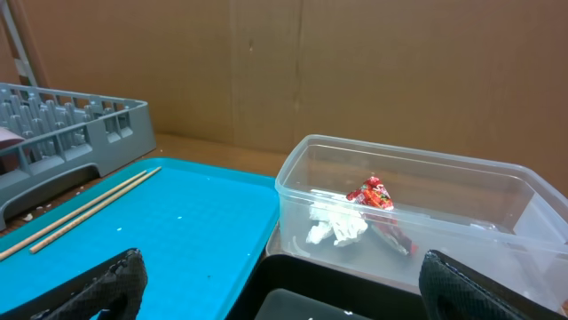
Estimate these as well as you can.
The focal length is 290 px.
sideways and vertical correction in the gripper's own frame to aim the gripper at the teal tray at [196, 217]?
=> left 126 mm, down 180 mm
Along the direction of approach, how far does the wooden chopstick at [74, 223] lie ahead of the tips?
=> approx. 240 mm
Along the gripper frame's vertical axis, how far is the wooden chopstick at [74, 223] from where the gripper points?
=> down 168 mm
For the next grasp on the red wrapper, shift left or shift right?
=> right
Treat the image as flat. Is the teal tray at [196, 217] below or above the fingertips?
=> above
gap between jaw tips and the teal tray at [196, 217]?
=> approx. 351 mm
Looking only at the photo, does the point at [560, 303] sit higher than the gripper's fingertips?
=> no
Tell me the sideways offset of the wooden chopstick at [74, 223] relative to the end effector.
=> left 281 mm
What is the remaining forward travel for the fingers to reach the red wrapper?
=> approx. 289 mm
